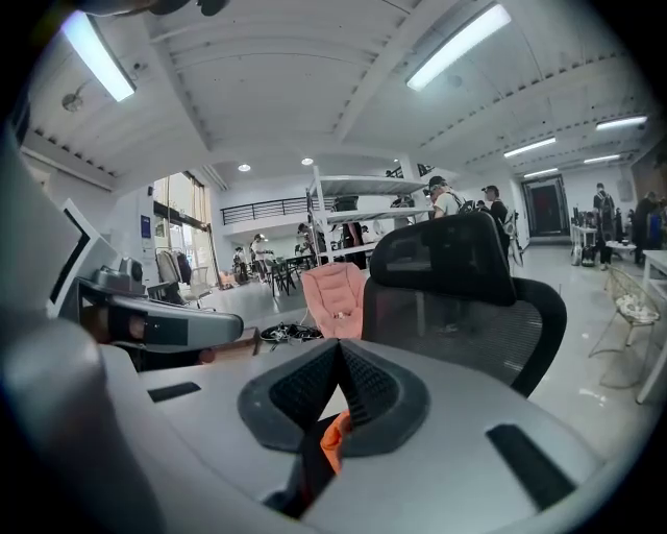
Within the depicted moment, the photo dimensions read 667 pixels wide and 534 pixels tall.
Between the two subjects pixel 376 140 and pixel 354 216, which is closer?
pixel 354 216

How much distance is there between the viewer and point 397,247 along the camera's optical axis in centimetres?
39.2

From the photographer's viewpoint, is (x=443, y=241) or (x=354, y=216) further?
(x=354, y=216)

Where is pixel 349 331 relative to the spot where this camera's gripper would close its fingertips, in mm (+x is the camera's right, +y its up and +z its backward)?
(109, -492, -1050)

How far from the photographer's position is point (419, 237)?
13.74 inches

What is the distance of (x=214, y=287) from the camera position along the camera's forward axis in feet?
15.37

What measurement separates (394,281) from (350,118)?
2273 mm

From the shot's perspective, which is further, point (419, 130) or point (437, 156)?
point (437, 156)

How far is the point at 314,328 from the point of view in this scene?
201.1 centimetres

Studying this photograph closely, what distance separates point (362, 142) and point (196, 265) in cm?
605.4

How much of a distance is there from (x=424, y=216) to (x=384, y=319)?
267.6cm

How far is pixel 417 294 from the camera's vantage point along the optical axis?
38.0 centimetres

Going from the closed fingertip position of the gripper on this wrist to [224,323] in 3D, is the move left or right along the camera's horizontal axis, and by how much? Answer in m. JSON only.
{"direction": "left", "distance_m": 0.082}

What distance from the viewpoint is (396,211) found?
1.91 m

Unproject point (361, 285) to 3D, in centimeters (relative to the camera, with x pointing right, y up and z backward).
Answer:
(24.9, -24.6, -156.6)

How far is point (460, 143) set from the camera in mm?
2269

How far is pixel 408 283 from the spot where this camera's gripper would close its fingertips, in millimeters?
340

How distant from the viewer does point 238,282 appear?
18.125 feet

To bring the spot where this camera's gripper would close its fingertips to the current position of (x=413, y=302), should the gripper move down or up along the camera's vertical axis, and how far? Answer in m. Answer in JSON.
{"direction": "down", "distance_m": 0.059}

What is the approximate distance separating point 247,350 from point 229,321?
2.00 metres

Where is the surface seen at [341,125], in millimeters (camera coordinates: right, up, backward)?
(69, 1952, -1855)

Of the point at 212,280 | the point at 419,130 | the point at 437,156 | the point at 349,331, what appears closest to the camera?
the point at 349,331

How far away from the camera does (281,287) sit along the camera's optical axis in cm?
345.7

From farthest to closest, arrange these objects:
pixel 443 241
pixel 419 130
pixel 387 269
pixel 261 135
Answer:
pixel 419 130
pixel 261 135
pixel 387 269
pixel 443 241

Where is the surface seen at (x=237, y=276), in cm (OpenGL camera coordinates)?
(-388.8, -62.4, -553.9)

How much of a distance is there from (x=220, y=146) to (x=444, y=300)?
2.85 meters

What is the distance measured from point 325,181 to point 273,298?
95.21 inches
